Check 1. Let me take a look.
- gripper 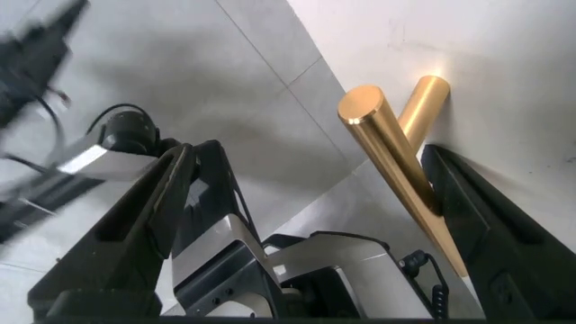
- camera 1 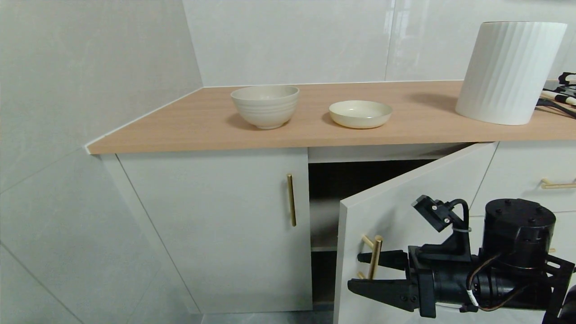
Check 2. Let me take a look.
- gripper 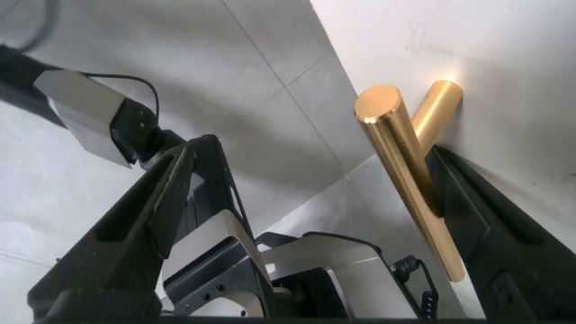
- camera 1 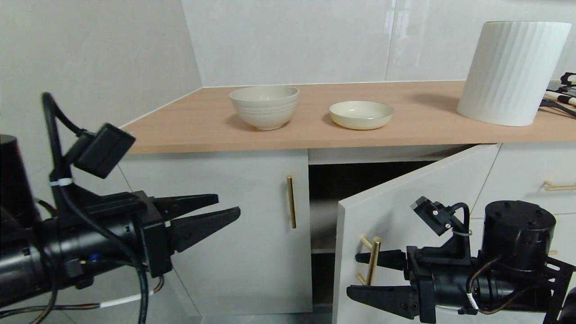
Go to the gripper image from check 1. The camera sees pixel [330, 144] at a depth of 824 mm.
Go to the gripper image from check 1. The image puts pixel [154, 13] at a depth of 547 mm.
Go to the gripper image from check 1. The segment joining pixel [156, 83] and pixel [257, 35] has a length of 239 mm.
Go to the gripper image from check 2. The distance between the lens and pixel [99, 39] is 547 mm.
